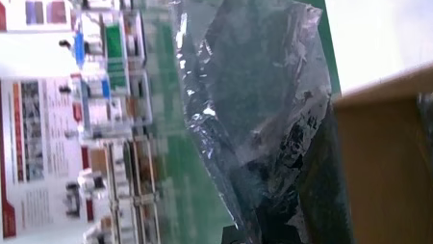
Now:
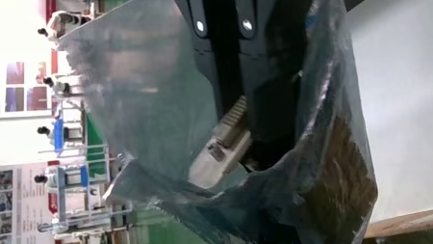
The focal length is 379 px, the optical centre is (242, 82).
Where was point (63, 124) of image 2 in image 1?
[84, 38]
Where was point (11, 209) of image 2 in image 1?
[39, 117]
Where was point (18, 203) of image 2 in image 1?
[45, 112]
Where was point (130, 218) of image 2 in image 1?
[150, 129]
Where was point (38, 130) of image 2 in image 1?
[60, 43]
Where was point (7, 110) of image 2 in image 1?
[28, 23]
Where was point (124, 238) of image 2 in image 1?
[145, 147]
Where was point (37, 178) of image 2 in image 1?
[61, 90]
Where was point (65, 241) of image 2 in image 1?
[91, 148]
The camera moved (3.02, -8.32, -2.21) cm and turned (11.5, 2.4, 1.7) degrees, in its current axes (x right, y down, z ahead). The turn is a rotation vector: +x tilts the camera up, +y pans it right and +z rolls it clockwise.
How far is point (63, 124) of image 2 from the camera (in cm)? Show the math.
In image 1: (84, 38)
Lens distortion: small
Without the rotation = (84, 38) rotated by (-11.5, -2.4, -1.7) degrees = (65, 119)
Parallax in y = 119 − 124 = -5 px, too small to triangulate
Depth by eye ≈ 614.6 cm
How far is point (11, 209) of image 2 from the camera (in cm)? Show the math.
In image 1: (39, 117)
Lens distortion: small
Without the rotation = (39, 117) rotated by (-11.5, -2.4, -1.7) degrees = (11, 205)
Parallax in y = 205 − 209 = -4 px, too small to triangulate
Depth by eye ≈ 606.6 cm
